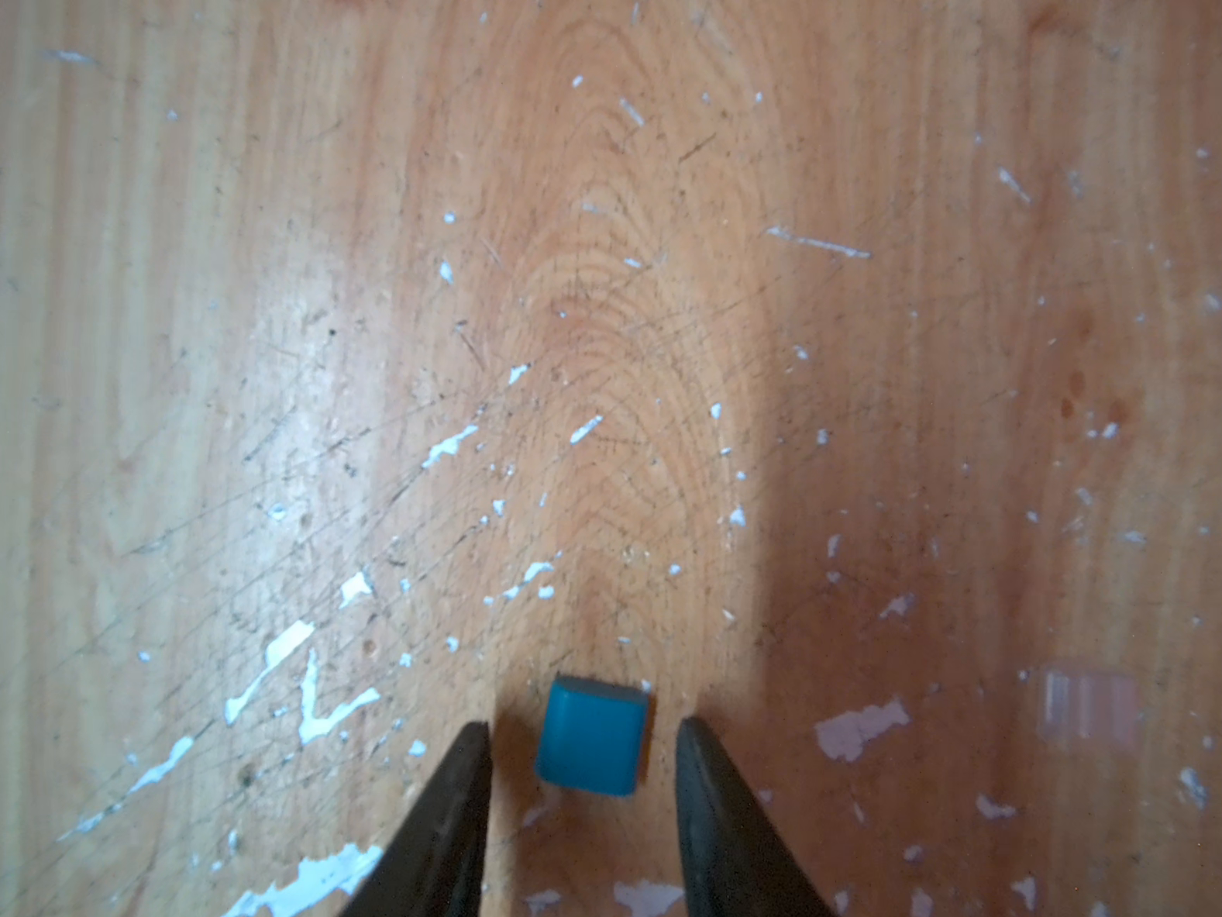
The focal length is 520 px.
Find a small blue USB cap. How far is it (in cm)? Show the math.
Location: (590, 737)
Edges: (543, 727), (645, 746)
Size in the image = sqrt((645 - 543)^2 + (746 - 727)^2) = 104 px
Physical size ≈ 2.0 cm
Depth = focal length * physical size / size in the image = 520 * 2.0 / 104 = 10.0 cm
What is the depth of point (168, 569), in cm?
10.0
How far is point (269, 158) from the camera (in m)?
0.101
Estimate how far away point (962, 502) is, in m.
0.108
